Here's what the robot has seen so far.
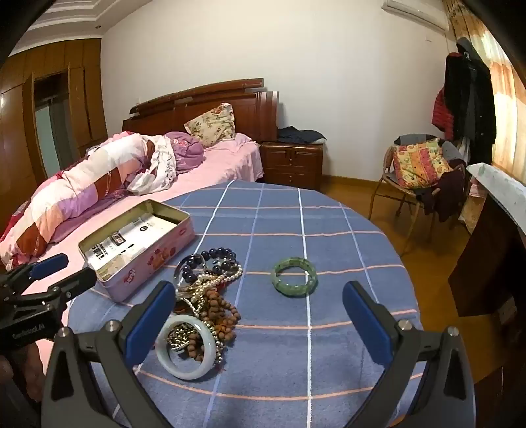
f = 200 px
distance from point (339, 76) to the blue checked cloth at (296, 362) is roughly 208 cm
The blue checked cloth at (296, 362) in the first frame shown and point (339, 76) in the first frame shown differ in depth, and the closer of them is the blue checked cloth at (296, 362) in the first frame shown.
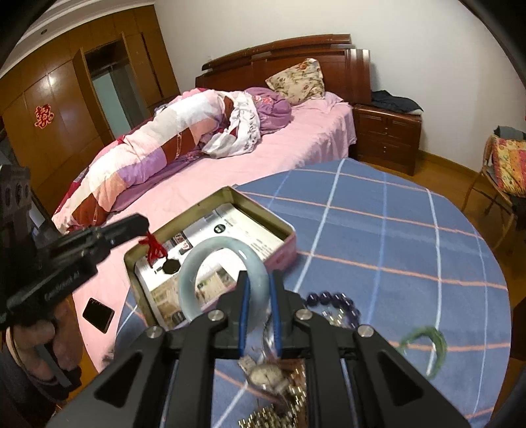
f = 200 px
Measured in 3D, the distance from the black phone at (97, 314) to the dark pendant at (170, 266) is 39 cm.
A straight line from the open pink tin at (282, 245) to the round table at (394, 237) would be 16 cm long.
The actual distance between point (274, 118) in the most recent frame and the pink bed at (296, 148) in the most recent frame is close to 31 cm.
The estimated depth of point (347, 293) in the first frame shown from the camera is 10 cm.
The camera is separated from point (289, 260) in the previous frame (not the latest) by 29 cm.
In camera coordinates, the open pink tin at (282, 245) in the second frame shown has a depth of 21 cm.
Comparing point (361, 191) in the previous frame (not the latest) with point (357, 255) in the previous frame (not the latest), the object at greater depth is point (361, 191) in the previous frame (not the latest).
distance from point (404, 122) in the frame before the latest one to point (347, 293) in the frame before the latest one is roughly 221 cm
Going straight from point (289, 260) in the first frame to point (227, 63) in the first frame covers 212 cm.
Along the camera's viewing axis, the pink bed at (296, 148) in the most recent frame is 81 cm out.
